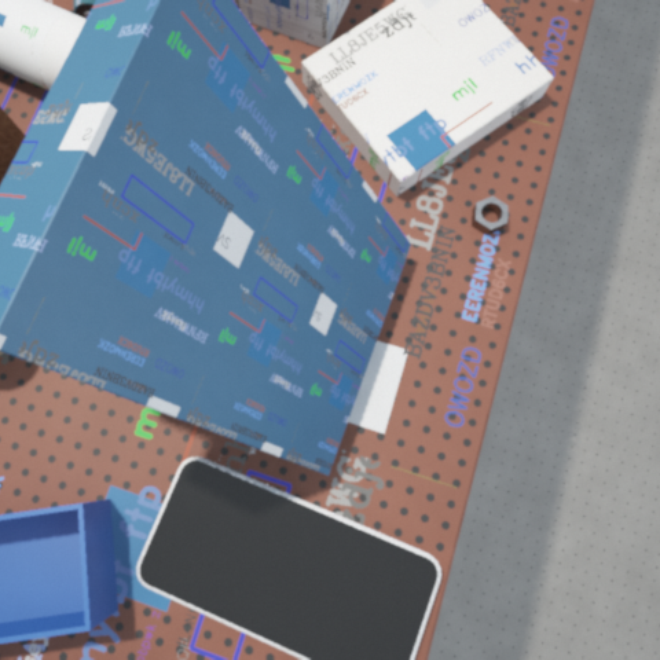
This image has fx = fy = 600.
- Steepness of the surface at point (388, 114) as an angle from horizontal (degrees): 0
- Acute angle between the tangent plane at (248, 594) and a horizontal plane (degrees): 0
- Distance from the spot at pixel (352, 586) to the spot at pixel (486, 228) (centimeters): 22
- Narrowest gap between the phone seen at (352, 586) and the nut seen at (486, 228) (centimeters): 19
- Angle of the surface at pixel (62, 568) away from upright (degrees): 90
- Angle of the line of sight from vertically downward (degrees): 13
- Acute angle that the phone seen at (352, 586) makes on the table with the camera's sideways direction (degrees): 21
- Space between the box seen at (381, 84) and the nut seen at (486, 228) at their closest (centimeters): 3
